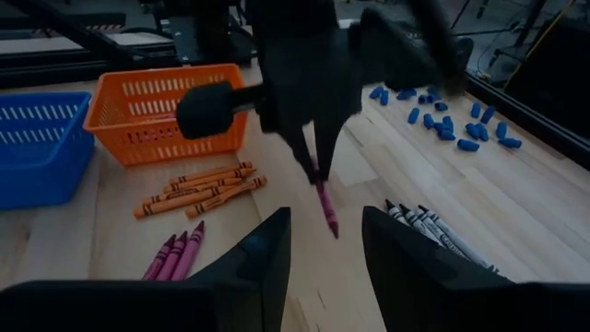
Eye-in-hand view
The grey crayon @ [455, 238] is not as close as the magenta crayon @ [169, 266] to which side edge of the photo, right or left?
left
If things can only be pushed rightward in the camera's view, which of the grey crayon @ [455, 238] or the magenta crayon @ [169, 266] should be pushed to widen the gap between them?
the grey crayon
Gust hitting the orange basket @ [154, 86] on its outward-facing side: would it move right or left in the photo?
right
